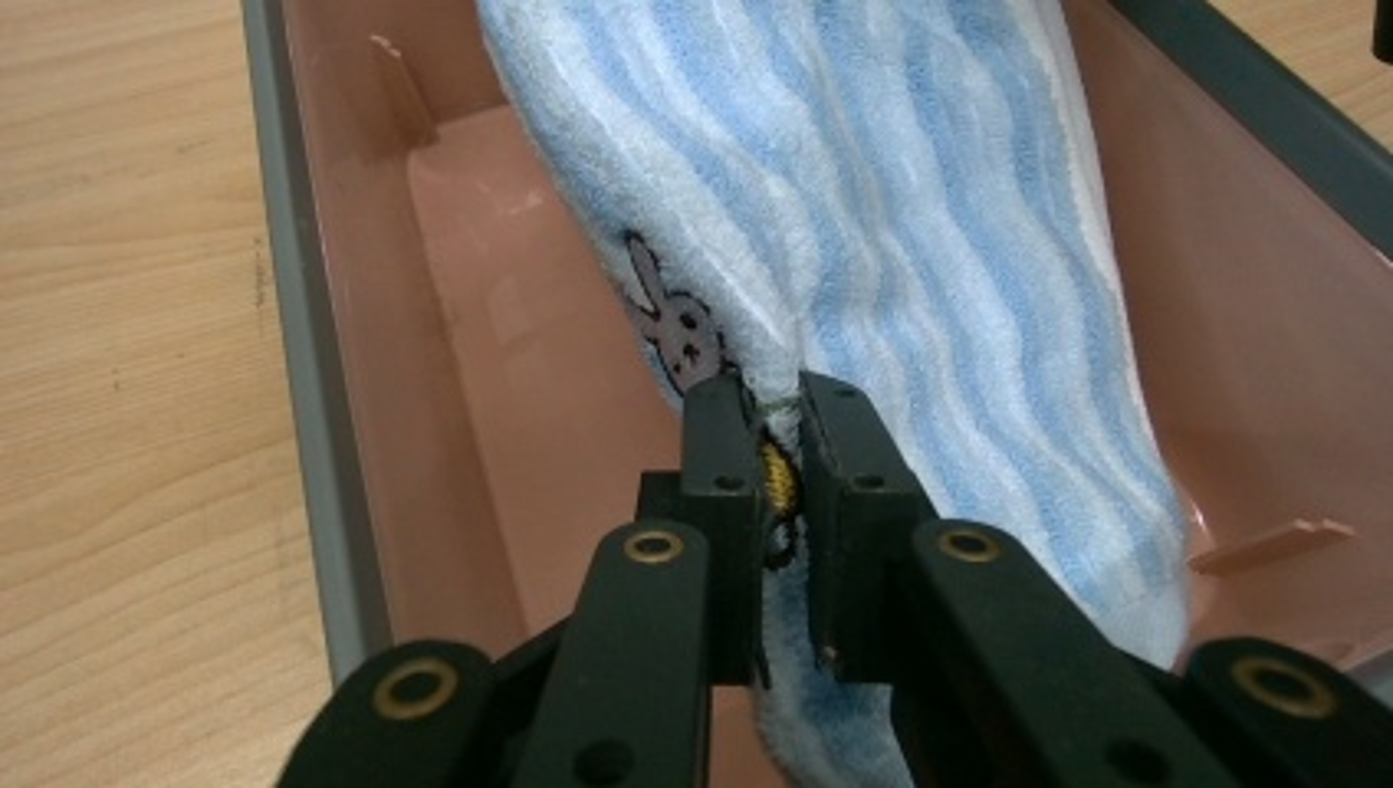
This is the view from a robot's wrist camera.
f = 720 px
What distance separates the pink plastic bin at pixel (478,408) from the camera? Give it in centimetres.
20.5
